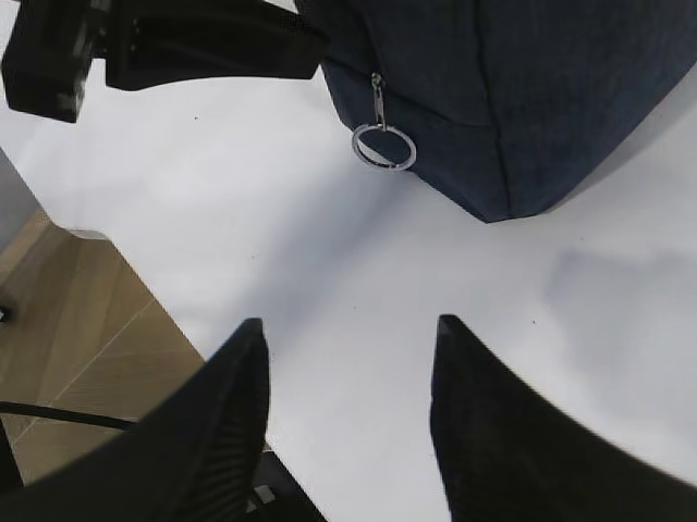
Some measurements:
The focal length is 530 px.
Is the bag near (514, 95) higher or lower than the gripper's aim point in the wrist camera, and by what distance in meters?
up by 0.044 m
